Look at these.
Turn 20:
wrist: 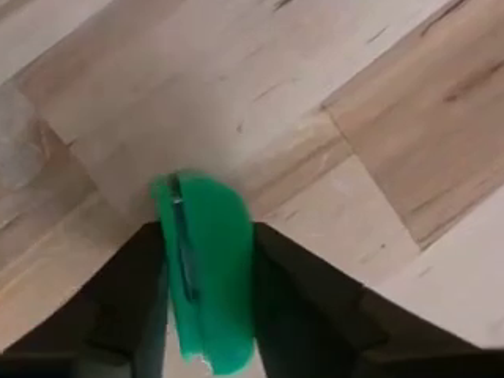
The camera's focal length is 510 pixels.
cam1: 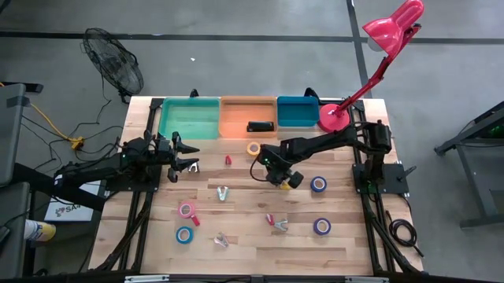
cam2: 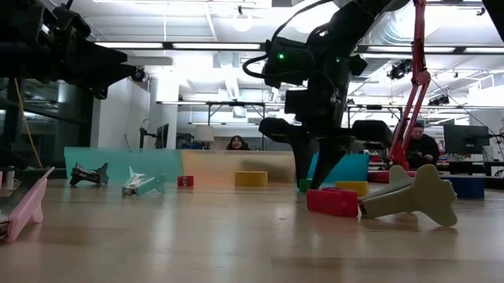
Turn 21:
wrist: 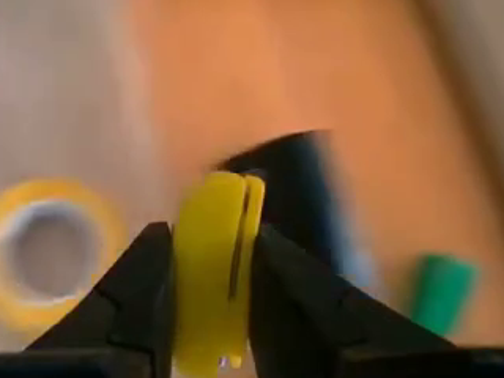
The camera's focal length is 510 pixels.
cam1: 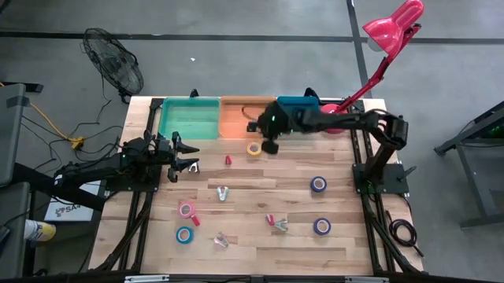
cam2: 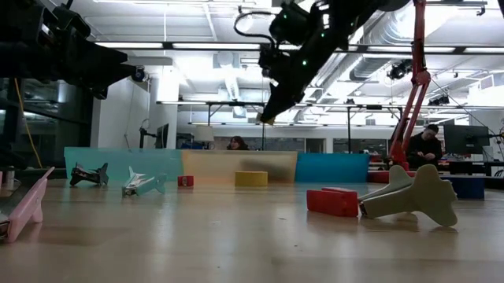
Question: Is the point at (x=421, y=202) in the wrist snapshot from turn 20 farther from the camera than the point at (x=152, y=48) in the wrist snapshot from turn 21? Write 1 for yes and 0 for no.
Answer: 0

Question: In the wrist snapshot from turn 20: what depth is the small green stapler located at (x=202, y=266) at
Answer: approx. 95 mm

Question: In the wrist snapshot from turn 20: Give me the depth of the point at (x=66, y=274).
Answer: approx. 102 mm

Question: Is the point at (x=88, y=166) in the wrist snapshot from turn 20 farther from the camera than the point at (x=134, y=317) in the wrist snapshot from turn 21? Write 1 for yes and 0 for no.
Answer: 1

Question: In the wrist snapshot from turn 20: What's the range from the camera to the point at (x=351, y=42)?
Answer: approx. 115 mm

